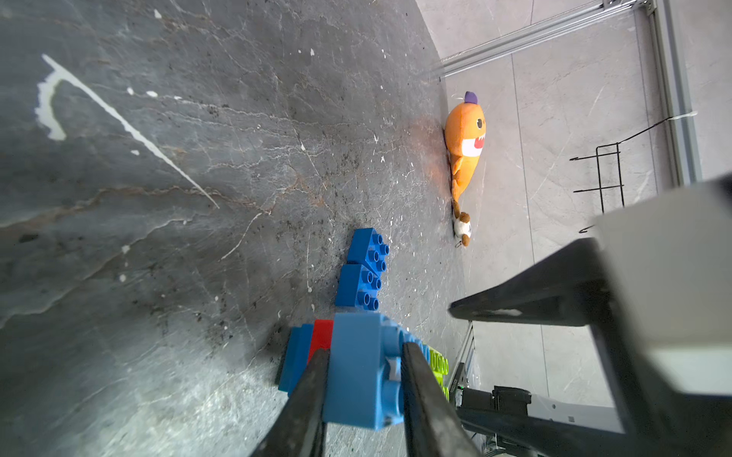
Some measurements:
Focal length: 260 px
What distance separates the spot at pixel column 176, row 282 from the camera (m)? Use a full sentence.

The distance from the camera to the spot at pixel column 176, row 282 is 0.108m.

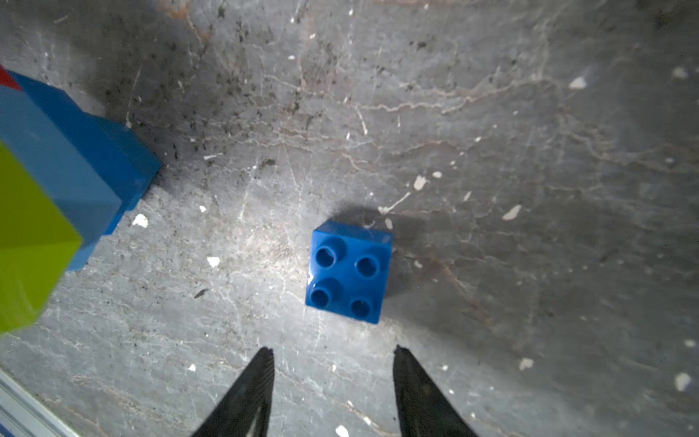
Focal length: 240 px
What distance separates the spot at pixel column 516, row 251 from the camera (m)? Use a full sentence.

The distance from the camera to the spot at pixel column 516, row 251 is 0.098m.

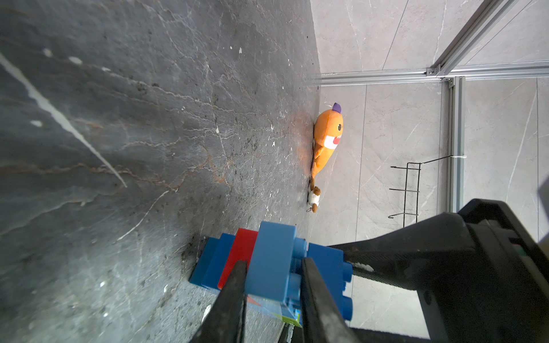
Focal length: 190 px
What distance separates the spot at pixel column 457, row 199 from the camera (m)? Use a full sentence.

The distance from the camera to the spot at pixel column 457, row 199 is 0.612m.

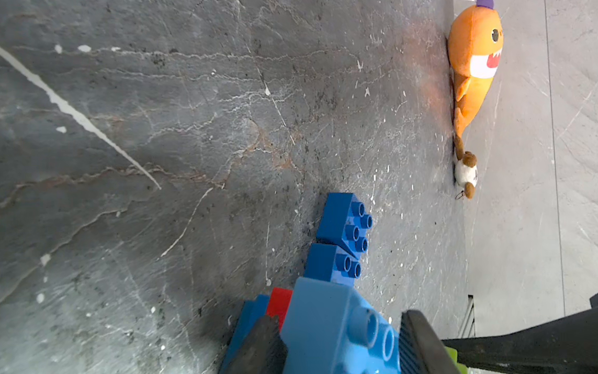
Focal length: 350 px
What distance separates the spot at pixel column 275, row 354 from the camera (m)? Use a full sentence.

The distance from the camera to the spot at pixel column 275, row 354 is 0.097m.

